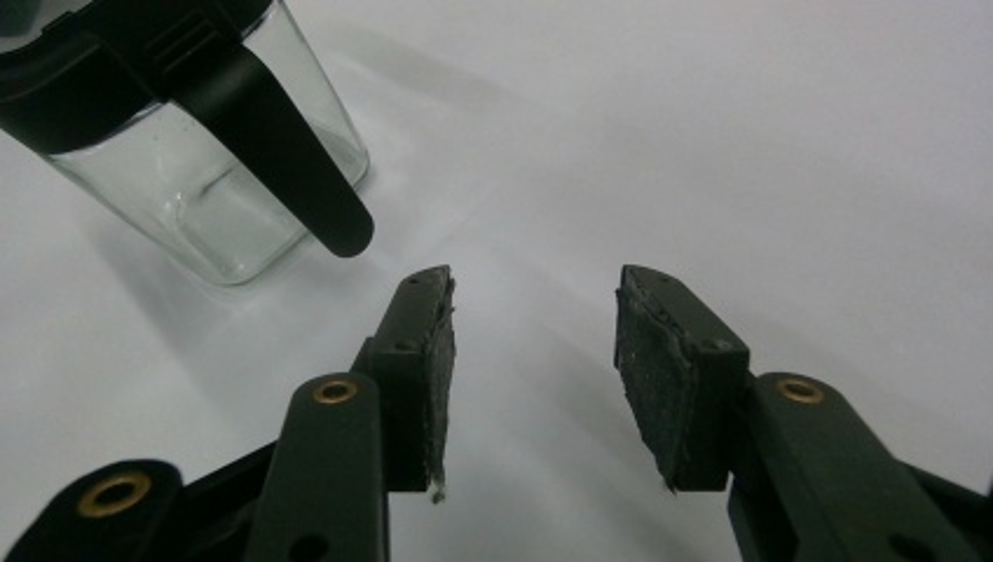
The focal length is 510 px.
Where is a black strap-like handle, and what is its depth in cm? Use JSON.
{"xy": [228, 92], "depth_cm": 10.3}
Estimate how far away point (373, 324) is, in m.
0.15
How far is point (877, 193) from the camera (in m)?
0.14
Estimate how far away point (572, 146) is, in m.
0.17
